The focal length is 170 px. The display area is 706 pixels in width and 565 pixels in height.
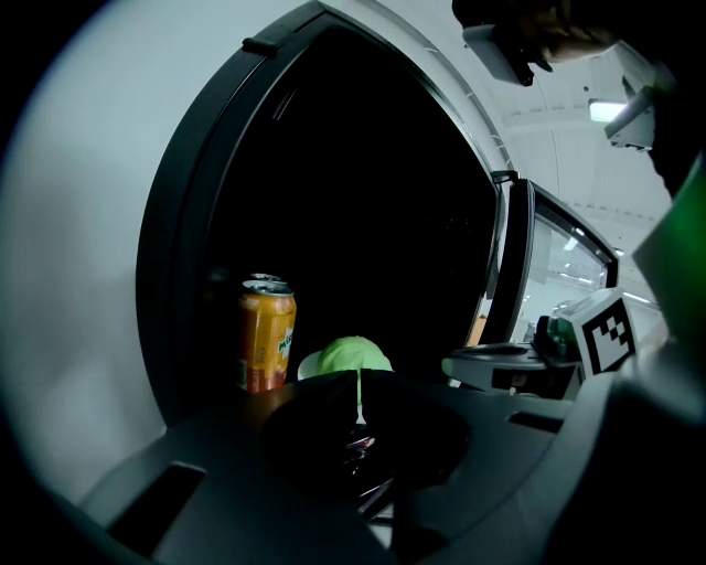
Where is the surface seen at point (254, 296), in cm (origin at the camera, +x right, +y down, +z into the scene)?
(-7.8, 1.0, 11.9)

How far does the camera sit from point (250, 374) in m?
0.122

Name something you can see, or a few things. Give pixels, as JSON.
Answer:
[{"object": "fridge", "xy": [166, 277]}]

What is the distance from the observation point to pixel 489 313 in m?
0.206

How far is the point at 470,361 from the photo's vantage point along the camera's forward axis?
13.2cm

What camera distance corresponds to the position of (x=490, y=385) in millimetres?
113

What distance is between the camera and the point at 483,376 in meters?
0.119

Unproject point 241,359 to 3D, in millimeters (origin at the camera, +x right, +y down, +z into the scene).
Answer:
(-99, 66, 121)

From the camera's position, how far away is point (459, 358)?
0.472 ft

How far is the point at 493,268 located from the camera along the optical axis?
8.67 inches

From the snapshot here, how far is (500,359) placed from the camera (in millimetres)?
112

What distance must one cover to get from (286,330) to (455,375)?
17.4cm
